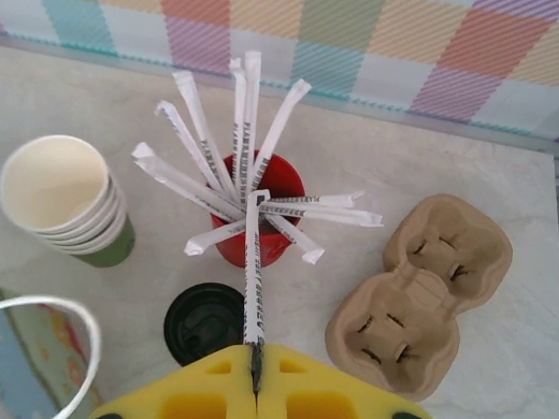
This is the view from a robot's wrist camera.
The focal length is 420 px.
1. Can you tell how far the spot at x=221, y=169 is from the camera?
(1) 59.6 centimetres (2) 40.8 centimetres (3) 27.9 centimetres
(2) 40.8 centimetres
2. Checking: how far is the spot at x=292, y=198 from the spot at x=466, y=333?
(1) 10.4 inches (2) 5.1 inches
(1) 10.4 inches
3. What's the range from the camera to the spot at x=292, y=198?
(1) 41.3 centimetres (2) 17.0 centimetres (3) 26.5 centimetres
(1) 41.3 centimetres
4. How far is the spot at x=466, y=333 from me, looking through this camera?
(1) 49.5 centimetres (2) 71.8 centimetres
(1) 49.5 centimetres
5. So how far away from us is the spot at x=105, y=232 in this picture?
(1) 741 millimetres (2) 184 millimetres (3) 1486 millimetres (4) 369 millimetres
(4) 369 millimetres
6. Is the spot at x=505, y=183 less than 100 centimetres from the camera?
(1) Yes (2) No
(1) Yes
